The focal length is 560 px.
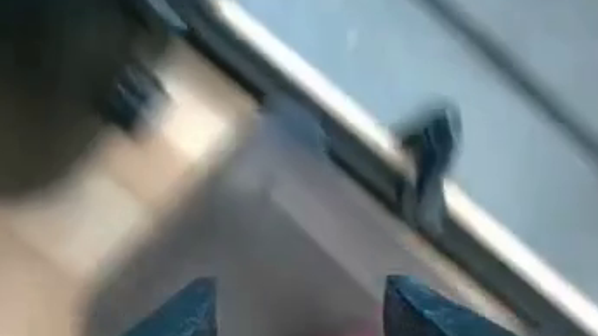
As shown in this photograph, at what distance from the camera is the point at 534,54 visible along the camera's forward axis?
1.761 meters

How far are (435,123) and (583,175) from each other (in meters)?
1.518

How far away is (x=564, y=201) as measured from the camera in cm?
162.4

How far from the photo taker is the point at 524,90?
1.701 metres

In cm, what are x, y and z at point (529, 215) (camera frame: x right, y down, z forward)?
(62.1, 13.1, 156.3)

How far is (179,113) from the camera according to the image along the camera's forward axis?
12.97 inches

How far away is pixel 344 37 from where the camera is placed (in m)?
1.517

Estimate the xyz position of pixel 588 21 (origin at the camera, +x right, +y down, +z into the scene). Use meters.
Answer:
(0.921, -0.464, 1.898)

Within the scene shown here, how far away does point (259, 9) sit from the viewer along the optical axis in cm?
144.8

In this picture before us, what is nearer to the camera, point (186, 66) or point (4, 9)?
point (4, 9)

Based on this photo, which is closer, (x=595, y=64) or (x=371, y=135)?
(x=371, y=135)

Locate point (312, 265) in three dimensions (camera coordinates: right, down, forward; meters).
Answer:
(0.008, 0.057, 0.329)

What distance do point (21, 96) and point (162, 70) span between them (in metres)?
0.150

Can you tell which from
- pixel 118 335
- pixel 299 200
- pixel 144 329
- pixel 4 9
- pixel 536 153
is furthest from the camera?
pixel 536 153

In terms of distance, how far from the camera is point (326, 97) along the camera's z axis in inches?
13.59

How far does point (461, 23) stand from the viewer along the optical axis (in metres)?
1.688

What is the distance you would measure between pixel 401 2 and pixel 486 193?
0.576 metres

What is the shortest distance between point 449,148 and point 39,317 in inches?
9.81

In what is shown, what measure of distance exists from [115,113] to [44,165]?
0.040 m

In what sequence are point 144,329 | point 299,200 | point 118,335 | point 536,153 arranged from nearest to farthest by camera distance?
1. point 144,329
2. point 118,335
3. point 299,200
4. point 536,153

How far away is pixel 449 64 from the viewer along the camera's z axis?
5.329 ft

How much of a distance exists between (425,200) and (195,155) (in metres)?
0.140
